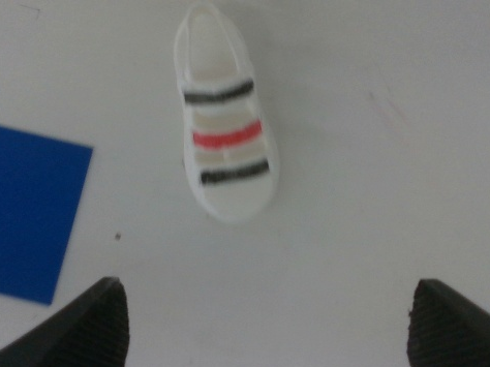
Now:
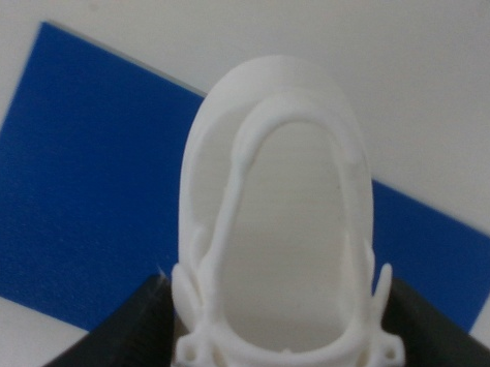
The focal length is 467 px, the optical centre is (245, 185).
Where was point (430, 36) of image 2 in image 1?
[18, 29]
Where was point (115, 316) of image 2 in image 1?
on the gripper
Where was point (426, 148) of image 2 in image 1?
[34, 95]
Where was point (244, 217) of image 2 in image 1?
out of view
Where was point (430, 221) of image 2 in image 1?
[44, 138]
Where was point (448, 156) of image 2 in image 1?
[50, 97]
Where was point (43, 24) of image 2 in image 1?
out of view
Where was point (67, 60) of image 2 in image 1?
out of view
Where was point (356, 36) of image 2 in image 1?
out of view
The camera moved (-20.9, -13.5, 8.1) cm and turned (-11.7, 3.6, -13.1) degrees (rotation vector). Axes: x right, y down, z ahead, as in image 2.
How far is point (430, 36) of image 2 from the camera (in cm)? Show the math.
In image 1: (18, 29)
Lens distortion: small
Without the rotation = (18, 29) rotated by (11.7, -3.6, 13.1) degrees = (12, -154)
Shift in x = 12 - 430 = -418 px
Pixels from centre = 12 - 245 = -233 px
Depth = (focal length * move right - pixels from centre * move ahead) / shift = (467 * (-20.9) - (-233) * 8.1) / (-418) = (-9760.3 - (-1887.3)) / (-418) = -7873 / (-418) = 18.8 cm
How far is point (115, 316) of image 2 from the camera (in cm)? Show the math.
In image 1: it moves with the camera, so can't triangulate
Estimated depth ≈ 9.1 cm
